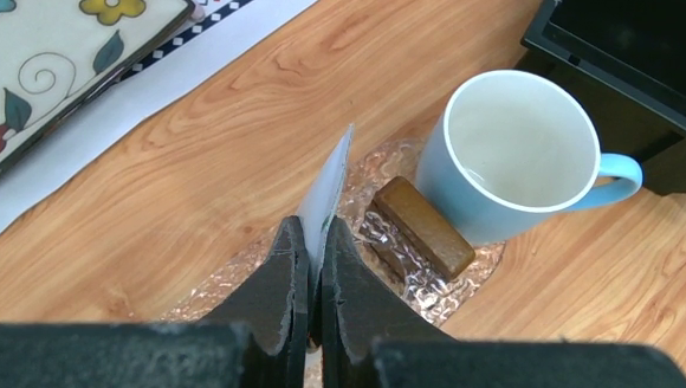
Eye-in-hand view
From the lens, the spot at pixel (657,128) is about 331 mm away.
Judging by eye, the spot at pixel (351,173) is 360 mm from the camera.
The distance separating the spot at pixel (159,142) and the spot at pixel (379,319) is roughly 306 mm.
The estimated depth of the spot at pixel (574,336) from the camera is 345 mm.
In this image, the depth of the spot at pixel (155,222) is roughly 330 mm.
